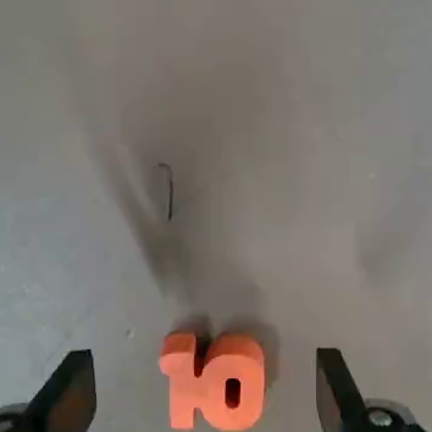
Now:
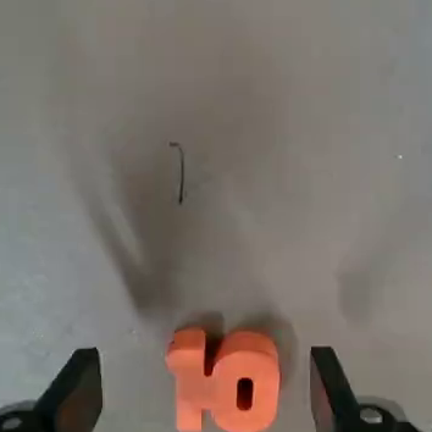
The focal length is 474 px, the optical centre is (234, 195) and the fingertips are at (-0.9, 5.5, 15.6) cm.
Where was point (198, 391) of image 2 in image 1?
[190, 391]
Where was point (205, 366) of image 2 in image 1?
[195, 368]
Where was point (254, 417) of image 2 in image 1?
[242, 415]
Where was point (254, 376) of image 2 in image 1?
[241, 377]
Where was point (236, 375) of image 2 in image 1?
[225, 376]
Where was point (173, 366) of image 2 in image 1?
[166, 368]
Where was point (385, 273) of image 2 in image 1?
[365, 278]
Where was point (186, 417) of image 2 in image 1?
[179, 416]
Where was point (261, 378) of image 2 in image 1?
[248, 379]
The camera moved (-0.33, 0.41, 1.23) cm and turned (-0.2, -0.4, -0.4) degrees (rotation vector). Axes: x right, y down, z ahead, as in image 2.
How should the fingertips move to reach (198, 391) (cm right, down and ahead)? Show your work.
Same point in image 1: (190, 391)
Lens distortion: small
With the camera's turn undone = (190, 391) rotated by (0.2, 0.4, 0.4) degrees = (192, 389)
Parallax in x = 192 - 198 = -6 px, too small to triangulate
Depth: about 16.6 cm
Right of the camera = (x - centre x) * depth / focal length = (198 - 234) * 16.6 / 474 = -1.3 cm
Down from the camera = (y - centre y) * depth / focal length = (391 - 195) * 16.6 / 474 = 6.9 cm
Offset = (right, down, depth) - fingertips = (-1.3, 6.9, 16.6) - (-0.9, 5.5, 15.6) = (-0.4, 1.4, 1.0) cm
Between the fingers? maybe
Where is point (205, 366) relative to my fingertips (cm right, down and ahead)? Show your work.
Same point in image 1: (195, 368)
Lens distortion: small
With the camera's turn undone = (195, 368) rotated by (0.2, 0.4, 0.4) degrees = (197, 366)
Parallax in x = 197 - 205 = -8 px, too small to triangulate
Depth: about 16.9 cm
Right of the camera = (x - centre x) * depth / focal length = (205 - 234) * 16.9 / 474 = -1.0 cm
Down from the camera = (y - centre y) * depth / focal length = (366 - 195) * 16.9 / 474 = 6.1 cm
Offset = (right, down, depth) - fingertips = (-1.0, 6.1, 16.9) - (-0.9, 5.5, 15.6) = (-0.1, 0.6, 1.3) cm
Between the fingers? maybe
